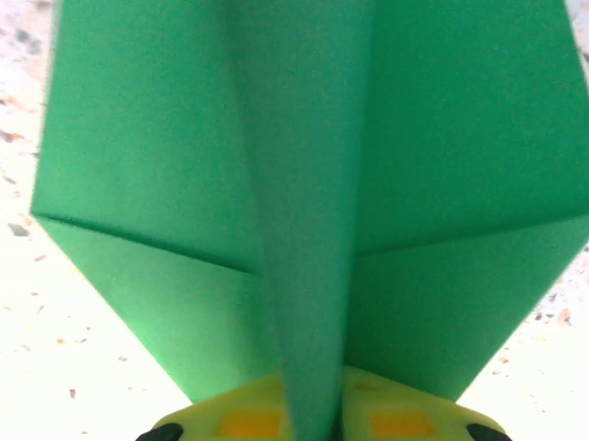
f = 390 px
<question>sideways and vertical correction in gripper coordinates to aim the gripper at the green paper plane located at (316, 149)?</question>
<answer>Left 0.2cm, up 5.5cm.</answer>
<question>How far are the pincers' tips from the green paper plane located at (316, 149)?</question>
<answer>About 5.6cm.</answer>
